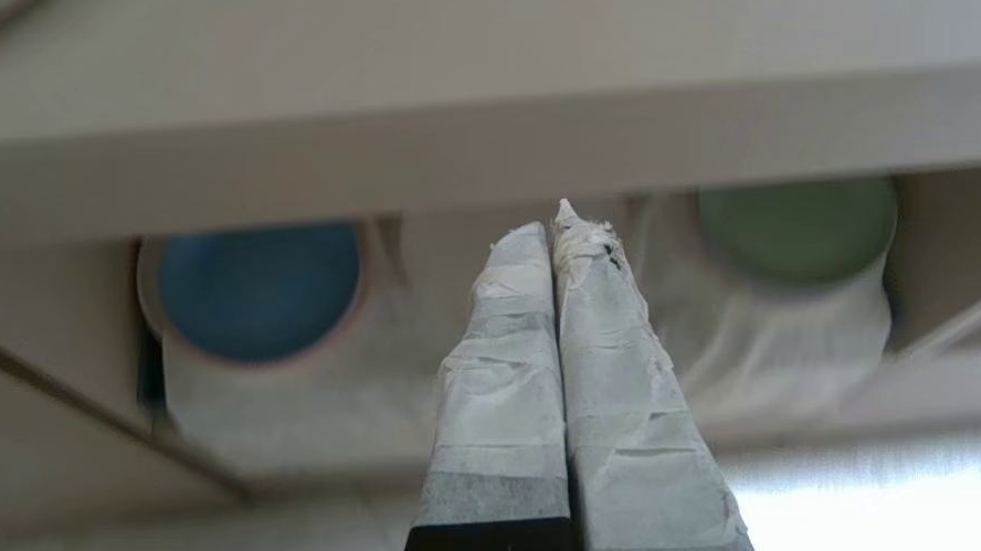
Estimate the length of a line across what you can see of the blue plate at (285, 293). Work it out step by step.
Actual size ≈ 18.1 cm
Edge pixels: (162, 305), (357, 287)
Size in the image = √((357 − 162)² + (305 − 287)²) = 196 px
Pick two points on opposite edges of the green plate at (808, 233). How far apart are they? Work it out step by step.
Actual size ≈ 17.5 cm
Edge pixels: (708, 242), (896, 227)
Size in the image = √((896 − 708)² + (242 − 227)²) = 189 px
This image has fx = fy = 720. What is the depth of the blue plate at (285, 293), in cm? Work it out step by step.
Depth = focal length × actual size ÷ size in the image = 720 × 18.1 ÷ 196 = 66.5 cm
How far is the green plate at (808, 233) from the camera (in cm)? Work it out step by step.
Depth = focal length × actual size ÷ size in the image = 720 × 17.5 ÷ 189 = 66.7 cm
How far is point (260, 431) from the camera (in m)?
0.691
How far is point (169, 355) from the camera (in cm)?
66.3
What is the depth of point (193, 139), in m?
0.283
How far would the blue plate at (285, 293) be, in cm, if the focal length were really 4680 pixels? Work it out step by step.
Depth = focal length × actual size ÷ size in the image = 4680 × 18.1 ÷ 196 = 432.2 cm
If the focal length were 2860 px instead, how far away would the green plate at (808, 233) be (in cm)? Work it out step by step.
Depth = focal length × actual size ÷ size in the image = 2860 × 17.5 ÷ 189 = 264.8 cm
